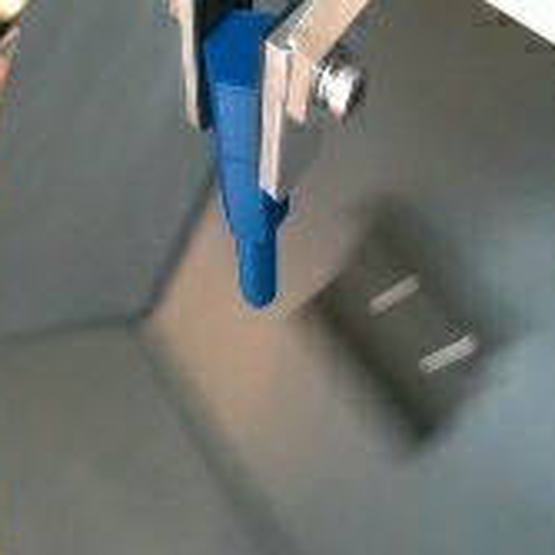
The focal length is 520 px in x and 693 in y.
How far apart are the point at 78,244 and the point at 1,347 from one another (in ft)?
0.42

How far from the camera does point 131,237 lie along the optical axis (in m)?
0.51

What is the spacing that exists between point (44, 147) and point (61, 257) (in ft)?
0.29

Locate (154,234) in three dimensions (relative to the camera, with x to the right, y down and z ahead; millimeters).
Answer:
(-125, -33, 514)

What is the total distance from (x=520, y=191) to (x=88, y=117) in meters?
0.36

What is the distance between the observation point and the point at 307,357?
45.5cm

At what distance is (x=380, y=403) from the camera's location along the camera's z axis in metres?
0.38

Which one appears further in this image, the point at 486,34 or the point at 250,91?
the point at 486,34

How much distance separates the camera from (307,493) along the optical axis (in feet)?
1.49

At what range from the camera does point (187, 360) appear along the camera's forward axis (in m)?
0.53

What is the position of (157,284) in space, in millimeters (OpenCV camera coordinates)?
(-126, 5, 536)

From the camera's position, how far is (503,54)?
0.37 metres

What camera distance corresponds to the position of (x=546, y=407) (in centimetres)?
36.3

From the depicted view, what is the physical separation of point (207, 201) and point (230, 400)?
0.15 meters

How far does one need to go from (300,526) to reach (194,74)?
1.256 feet

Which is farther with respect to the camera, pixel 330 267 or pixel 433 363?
pixel 330 267

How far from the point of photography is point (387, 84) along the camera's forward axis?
1.367ft

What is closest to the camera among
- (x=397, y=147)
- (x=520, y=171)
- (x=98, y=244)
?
(x=520, y=171)

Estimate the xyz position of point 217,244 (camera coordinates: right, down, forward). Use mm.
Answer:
(-59, -25, 505)

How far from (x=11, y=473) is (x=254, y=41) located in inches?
18.31

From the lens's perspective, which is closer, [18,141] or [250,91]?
[250,91]

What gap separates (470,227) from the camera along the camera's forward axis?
0.39 metres

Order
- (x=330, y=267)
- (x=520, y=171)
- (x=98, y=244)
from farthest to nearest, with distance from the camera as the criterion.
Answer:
(x=98, y=244) → (x=330, y=267) → (x=520, y=171)
